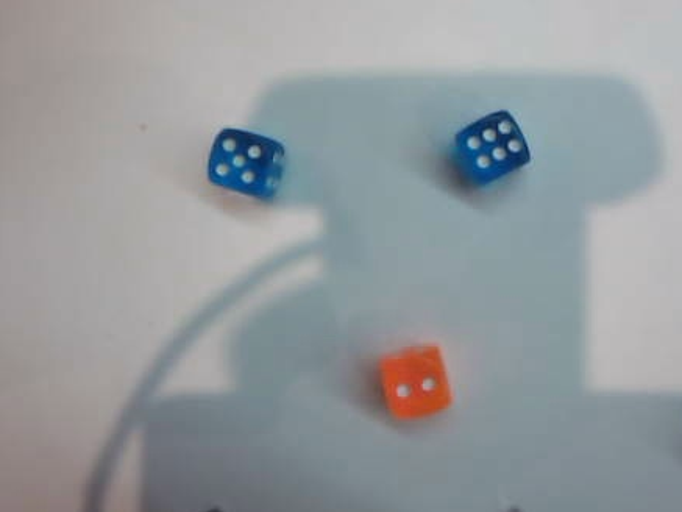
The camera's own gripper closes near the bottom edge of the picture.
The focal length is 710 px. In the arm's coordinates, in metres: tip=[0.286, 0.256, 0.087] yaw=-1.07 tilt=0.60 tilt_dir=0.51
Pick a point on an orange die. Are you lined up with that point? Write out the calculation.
Orange die: at (414, 378)
Spot straight below the gripper: (392, 426)
Error right in the picture ~ 0.005 m
Error up in the picture ~ 0.011 m
Picture right, in the arm's axes = (cos(yaw), sin(yaw)) = (cos(-1.07), sin(-1.07)) = (0.480, -0.877)
Picture up, in the arm's axes = (-sin(yaw), cos(yaw)) = (0.877, 0.480)
Move = error right * picture right + error up * picture up = 0.005 * (0.480, -0.877) + 0.011 * (0.877, 0.480) = (0.012, 0.001) m
Goal = tip + move = (0.286, 0.256) + (0.012, 0.001) = (0.298, 0.257) m
Distance to move = sqrt(0.012**2 + 0.001**2) = 0.012 m
Lined up (within 0.02 m)? 0.012 < 0.02, so yes
